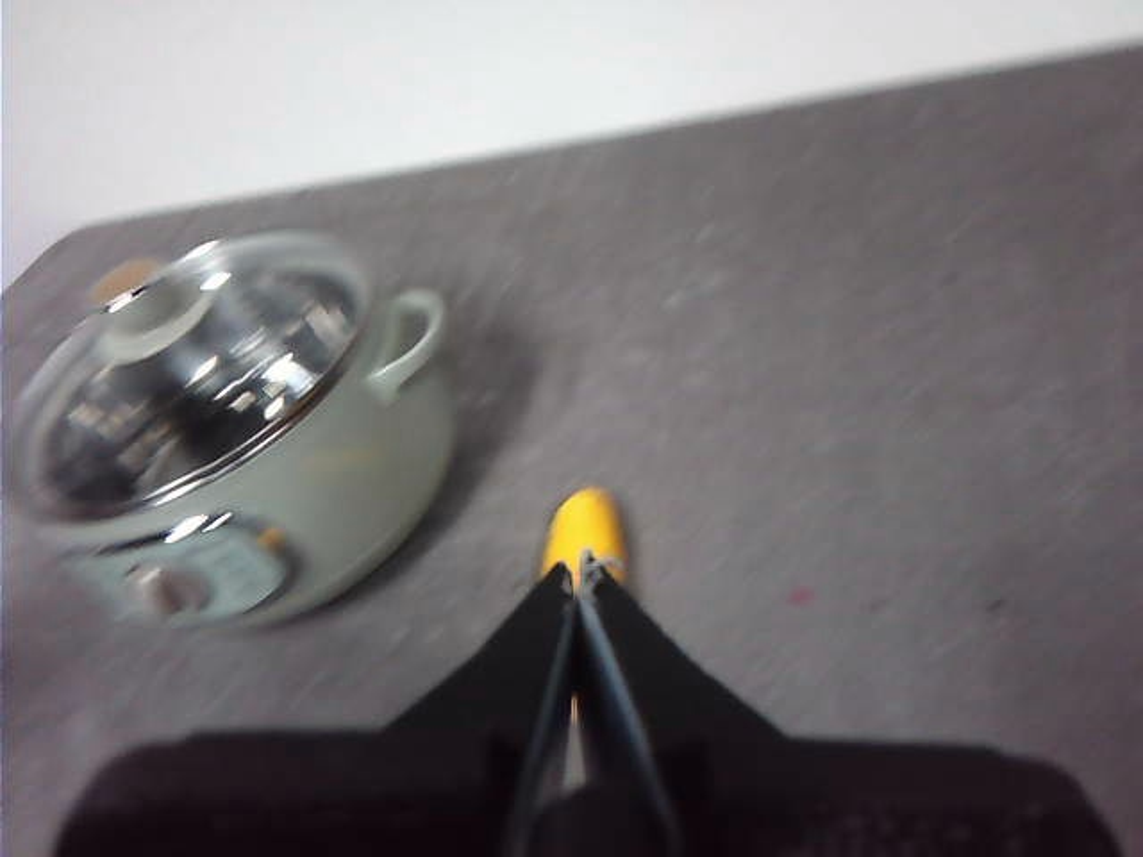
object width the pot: 0.222 metres
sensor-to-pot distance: 0.397 metres
